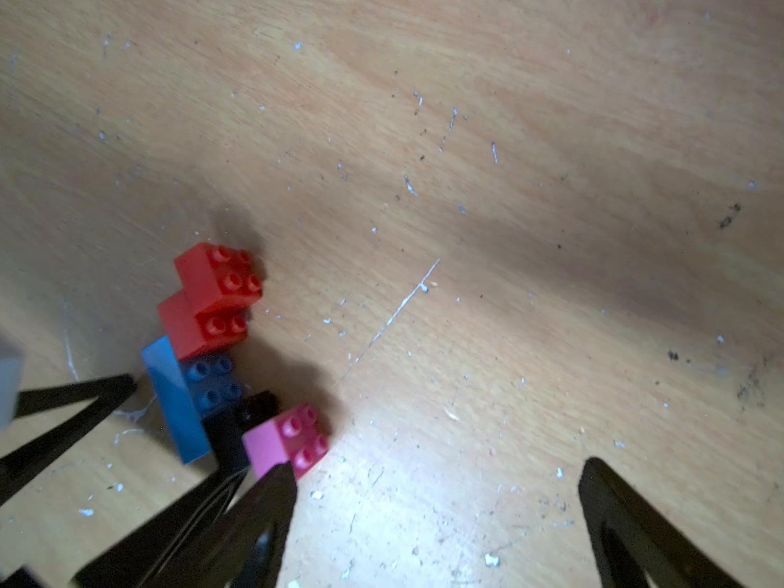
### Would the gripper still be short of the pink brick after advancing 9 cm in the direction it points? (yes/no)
no

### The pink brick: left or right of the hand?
left

